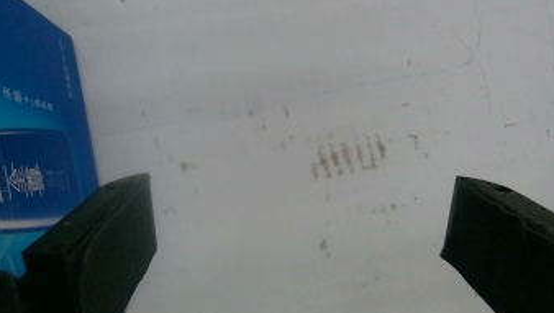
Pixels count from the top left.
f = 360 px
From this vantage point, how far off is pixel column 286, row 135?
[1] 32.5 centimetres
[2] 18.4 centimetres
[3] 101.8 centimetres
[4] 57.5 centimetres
[1] 32.5 centimetres
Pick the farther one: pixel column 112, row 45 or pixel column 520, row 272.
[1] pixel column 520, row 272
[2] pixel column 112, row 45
[2] pixel column 112, row 45
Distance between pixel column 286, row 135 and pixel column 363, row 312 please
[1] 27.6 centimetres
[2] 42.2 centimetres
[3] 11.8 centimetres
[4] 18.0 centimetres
[4] 18.0 centimetres
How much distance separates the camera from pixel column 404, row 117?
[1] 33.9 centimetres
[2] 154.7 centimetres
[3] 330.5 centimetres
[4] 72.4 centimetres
[1] 33.9 centimetres
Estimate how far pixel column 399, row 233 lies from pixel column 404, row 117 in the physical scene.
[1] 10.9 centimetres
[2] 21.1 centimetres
[1] 10.9 centimetres
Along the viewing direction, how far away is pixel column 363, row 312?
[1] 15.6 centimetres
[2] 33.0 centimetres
[2] 33.0 centimetres
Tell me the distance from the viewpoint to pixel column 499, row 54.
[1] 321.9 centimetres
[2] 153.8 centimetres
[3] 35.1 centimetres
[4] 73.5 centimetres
[3] 35.1 centimetres
